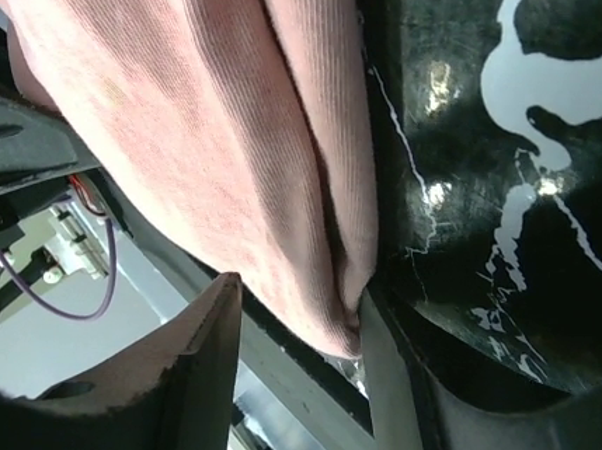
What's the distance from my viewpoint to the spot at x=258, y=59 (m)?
0.098
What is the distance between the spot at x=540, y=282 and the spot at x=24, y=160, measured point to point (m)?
0.218
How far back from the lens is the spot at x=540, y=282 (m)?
0.094
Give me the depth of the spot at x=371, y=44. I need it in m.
0.090
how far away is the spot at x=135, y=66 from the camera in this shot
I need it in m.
0.122
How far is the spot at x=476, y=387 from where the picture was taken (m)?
0.074
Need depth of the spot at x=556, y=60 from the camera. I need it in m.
0.065
